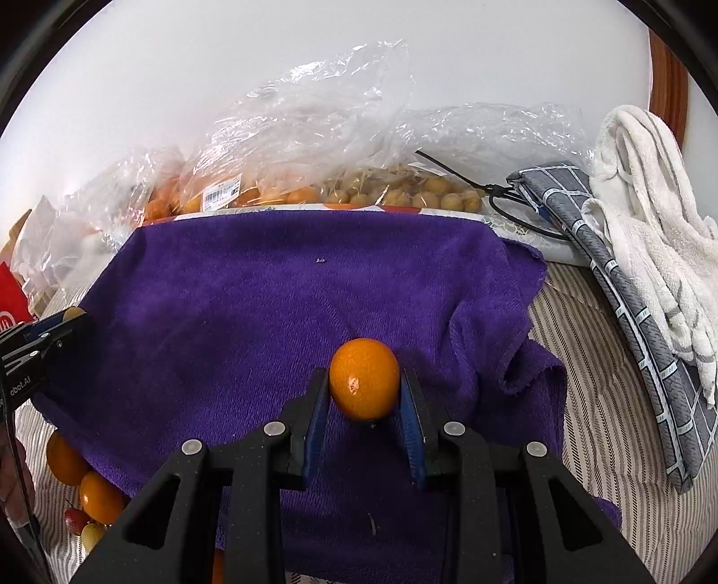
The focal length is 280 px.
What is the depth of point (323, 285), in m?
0.185
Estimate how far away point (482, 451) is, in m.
0.065
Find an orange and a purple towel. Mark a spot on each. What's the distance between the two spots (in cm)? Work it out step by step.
Orange: at (365, 368), depth ≈ 10.9 cm
Purple towel: at (215, 317), depth ≈ 17.0 cm
Gap in the image plane ≈ 10.3 cm
Depth gap = 17.0 - 10.9 = 6.1 cm
Distance = √(gap in the image plane² + depth gap²) = √(10.3² + 6.1²) = 12.0 cm
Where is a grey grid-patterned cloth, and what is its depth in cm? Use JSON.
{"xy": [557, 187], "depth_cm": 18.5}
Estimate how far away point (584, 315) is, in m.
0.169
